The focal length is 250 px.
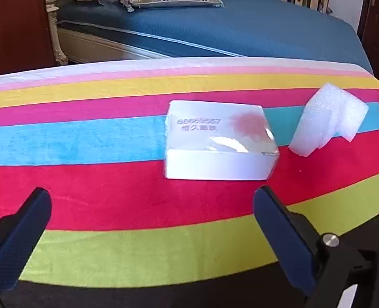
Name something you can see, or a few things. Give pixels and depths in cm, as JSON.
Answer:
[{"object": "white box", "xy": [218, 146], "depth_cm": 18.6}, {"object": "table", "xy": [74, 210], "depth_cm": 17.3}, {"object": "blue bed", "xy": [213, 30], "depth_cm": 93.0}]

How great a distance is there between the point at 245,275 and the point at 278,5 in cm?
196.1

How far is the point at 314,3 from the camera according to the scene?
2.379 m

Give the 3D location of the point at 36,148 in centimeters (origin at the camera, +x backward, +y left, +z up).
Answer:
(-21.3, 15.2, 0.2)

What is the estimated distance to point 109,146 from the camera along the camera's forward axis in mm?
224

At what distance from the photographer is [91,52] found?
1.347 m

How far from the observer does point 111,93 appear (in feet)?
0.949

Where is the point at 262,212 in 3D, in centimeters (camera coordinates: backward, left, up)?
(-11.1, -3.5, -2.8)

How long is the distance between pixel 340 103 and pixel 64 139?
0.954 feet

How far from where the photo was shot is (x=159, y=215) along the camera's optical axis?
0.180m

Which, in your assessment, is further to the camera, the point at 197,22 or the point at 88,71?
the point at 197,22

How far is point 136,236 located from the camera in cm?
16.5

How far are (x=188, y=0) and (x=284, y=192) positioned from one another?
125.7 centimetres

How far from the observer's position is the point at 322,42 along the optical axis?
96.8cm

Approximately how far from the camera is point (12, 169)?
0.189 meters

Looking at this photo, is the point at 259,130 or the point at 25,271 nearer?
the point at 25,271

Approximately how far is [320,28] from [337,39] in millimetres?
170

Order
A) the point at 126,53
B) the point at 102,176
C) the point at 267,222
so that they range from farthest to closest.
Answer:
the point at 126,53
the point at 102,176
the point at 267,222
